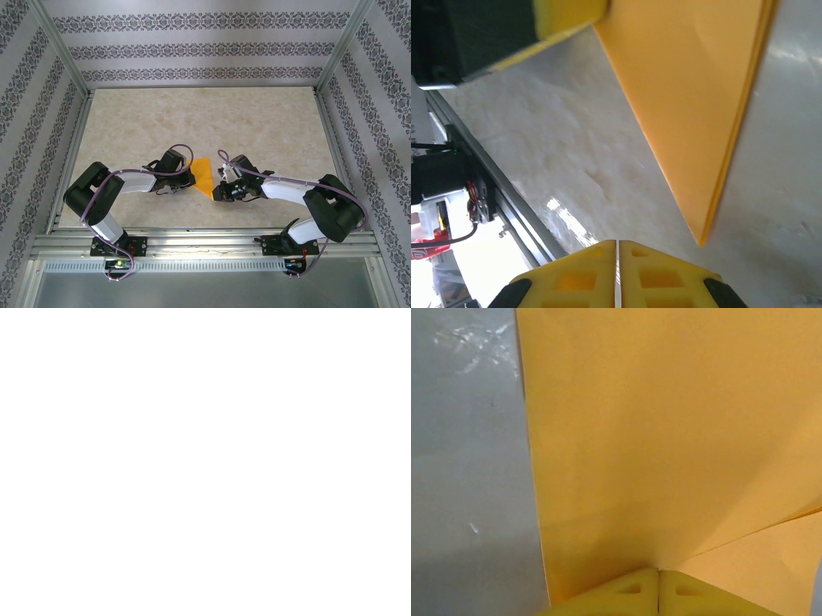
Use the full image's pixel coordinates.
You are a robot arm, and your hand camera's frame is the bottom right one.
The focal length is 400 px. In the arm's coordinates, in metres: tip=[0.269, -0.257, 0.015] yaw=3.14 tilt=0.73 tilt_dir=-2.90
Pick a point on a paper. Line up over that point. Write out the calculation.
Paper: at (692, 383)
Spot straight below the gripper: (652, 586)
Gap right in the picture: about 0.010 m
Gap up in the picture: about 0.048 m
Picture right, in the arm's axes = (cos(yaw), sin(yaw)) = (cos(3.14), sin(3.14)) = (-1.000, 0.002)
Picture up, in the arm's axes = (-sin(yaw), cos(yaw)) = (-0.002, -1.000)
Move = gap right * picture right + gap up * picture up = 0.010 * (-1.000, 0.002) + 0.048 * (-0.002, -1.000) = (-0.010, -0.048) m
Target = tip + move = (0.269, -0.257) + (-0.010, -0.048) = (0.259, -0.305) m
Length of the move = sqrt((-0.010)^2 + (-0.048)^2) = 0.049 m
Already lined up (within 0.02 m)? 0.049 >= 0.02, so no
